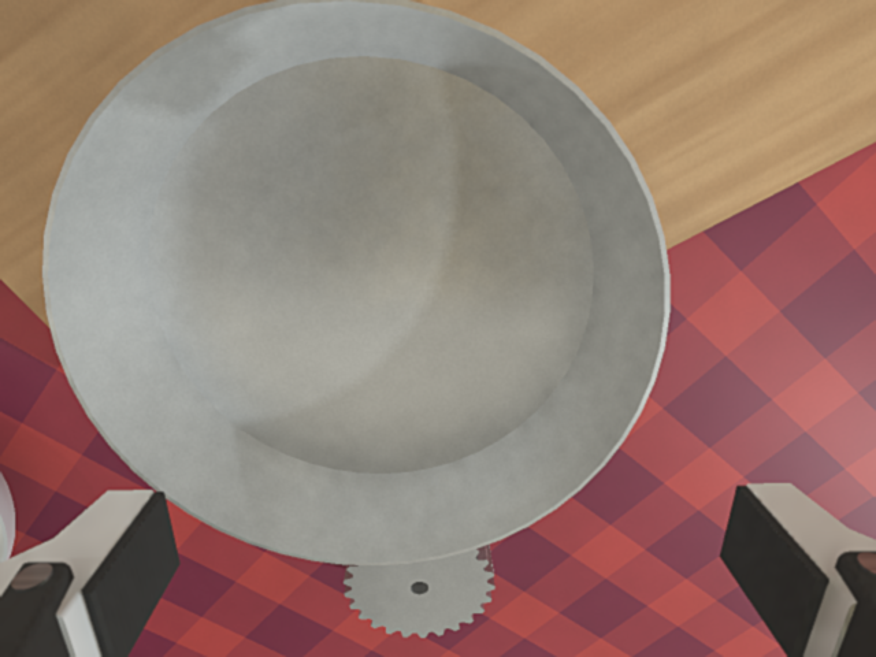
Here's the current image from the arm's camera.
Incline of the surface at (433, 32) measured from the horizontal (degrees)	76
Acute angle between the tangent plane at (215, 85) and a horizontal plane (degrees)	69
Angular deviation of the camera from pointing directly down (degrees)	25
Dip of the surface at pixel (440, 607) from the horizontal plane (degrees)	0
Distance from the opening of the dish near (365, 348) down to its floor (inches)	1.2
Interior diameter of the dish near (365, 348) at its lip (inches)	5.6
